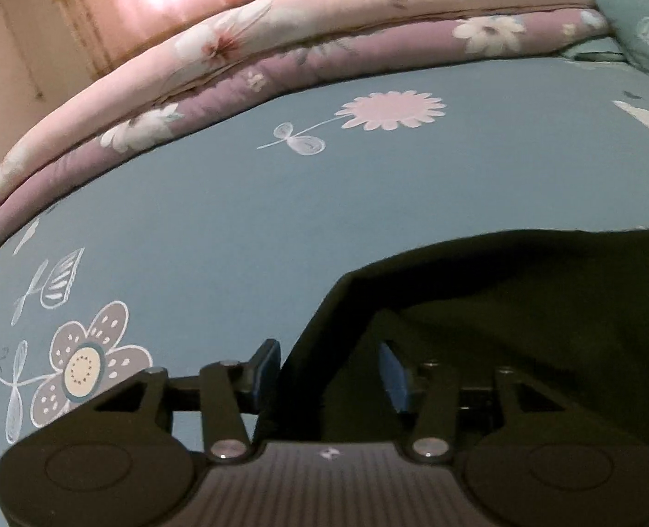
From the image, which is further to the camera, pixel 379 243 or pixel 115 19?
pixel 115 19

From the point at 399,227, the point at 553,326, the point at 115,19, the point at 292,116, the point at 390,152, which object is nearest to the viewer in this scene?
the point at 553,326

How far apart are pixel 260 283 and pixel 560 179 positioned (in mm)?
275

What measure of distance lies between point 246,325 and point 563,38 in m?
0.808

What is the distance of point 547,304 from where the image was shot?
0.156 metres

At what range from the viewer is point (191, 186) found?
41.7cm

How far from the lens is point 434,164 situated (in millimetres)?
307

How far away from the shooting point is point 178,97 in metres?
0.592

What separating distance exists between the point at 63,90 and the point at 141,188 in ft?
6.905

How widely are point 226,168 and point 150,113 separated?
345 millimetres

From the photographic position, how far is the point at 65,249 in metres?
0.429

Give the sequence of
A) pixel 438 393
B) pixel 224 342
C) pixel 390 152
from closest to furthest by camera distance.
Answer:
pixel 438 393 < pixel 224 342 < pixel 390 152

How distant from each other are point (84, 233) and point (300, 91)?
1.460ft

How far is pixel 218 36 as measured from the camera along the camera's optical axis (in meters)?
0.516

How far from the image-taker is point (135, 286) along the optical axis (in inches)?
11.95

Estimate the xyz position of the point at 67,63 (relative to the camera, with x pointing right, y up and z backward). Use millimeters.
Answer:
(-1737, 1352, -1526)

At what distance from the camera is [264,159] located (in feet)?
1.333

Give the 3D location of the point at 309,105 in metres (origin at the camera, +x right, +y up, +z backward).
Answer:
(-0.025, 0.250, -0.507)

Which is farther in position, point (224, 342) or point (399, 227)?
point (399, 227)

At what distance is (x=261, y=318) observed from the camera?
235 mm

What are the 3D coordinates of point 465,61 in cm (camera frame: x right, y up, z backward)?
(26.4, 38.2, -52.8)

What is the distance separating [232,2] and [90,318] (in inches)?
79.05

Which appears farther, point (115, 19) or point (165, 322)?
point (115, 19)
